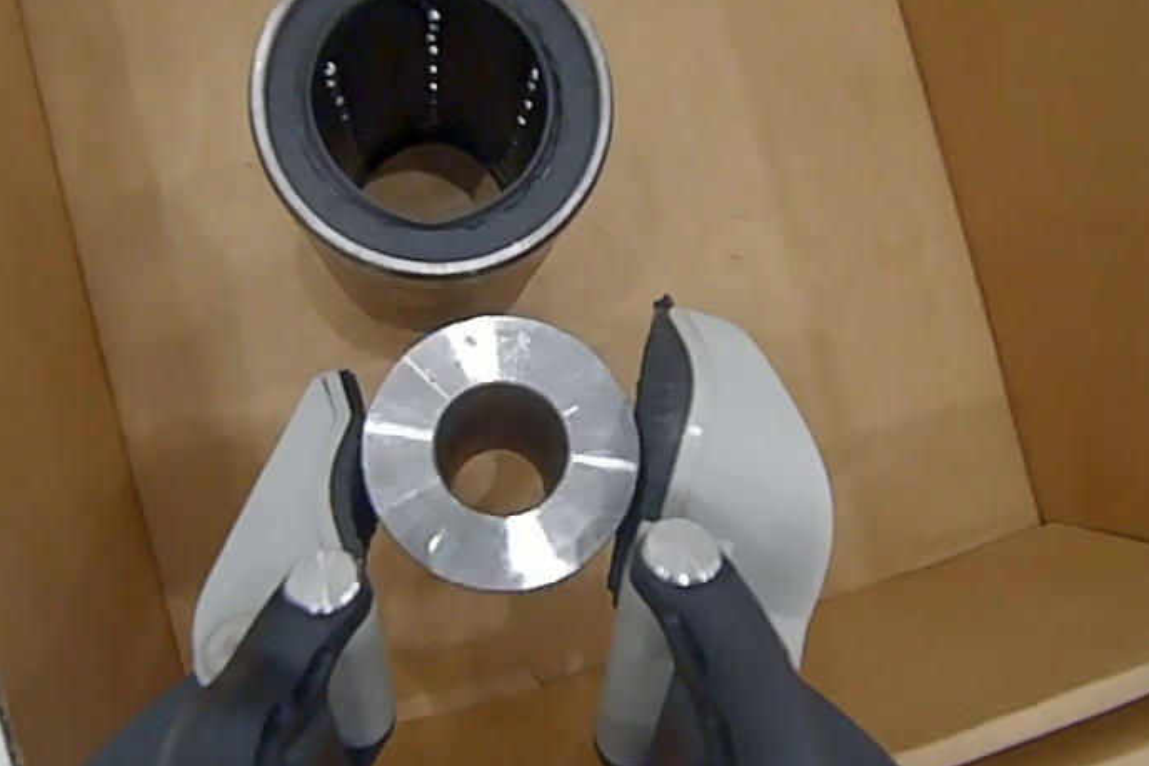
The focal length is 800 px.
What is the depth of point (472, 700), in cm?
17.3
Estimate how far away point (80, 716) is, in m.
0.125
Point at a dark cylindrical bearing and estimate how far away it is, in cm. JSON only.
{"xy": [427, 50], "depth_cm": 12.8}
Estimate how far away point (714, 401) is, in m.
0.103
